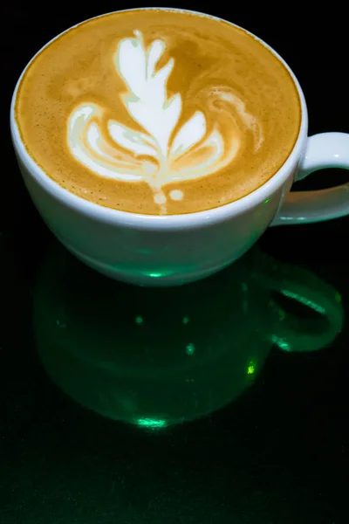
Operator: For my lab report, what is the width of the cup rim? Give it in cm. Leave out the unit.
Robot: 9.3
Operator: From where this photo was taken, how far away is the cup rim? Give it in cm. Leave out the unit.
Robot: 37.1
